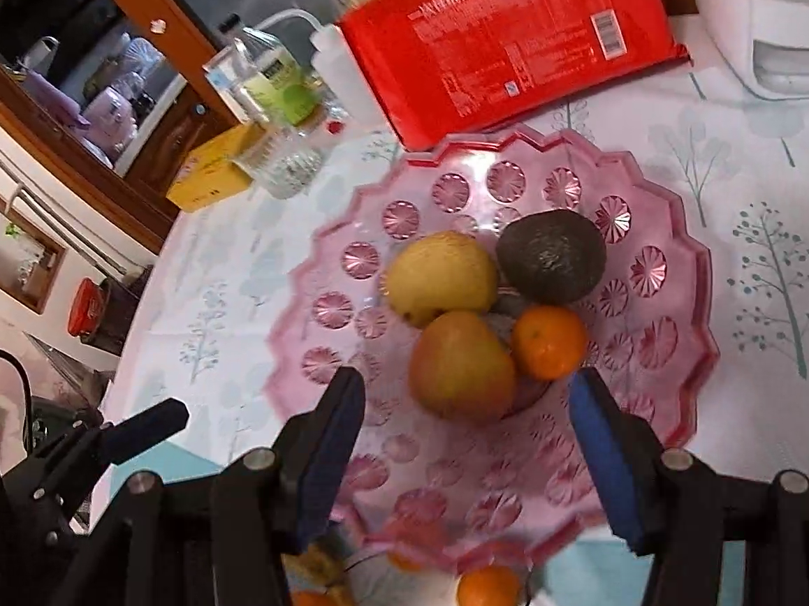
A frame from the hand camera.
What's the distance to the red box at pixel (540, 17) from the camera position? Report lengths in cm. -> 31.0 cm.
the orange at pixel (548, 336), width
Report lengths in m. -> 0.043 m.
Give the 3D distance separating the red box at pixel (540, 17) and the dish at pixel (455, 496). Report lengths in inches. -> 13.9 in.
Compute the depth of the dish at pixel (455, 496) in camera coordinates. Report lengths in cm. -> 21.0 cm.
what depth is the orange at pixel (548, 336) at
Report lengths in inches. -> 9.3 in.
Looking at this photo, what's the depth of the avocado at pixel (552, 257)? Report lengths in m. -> 0.233 m.
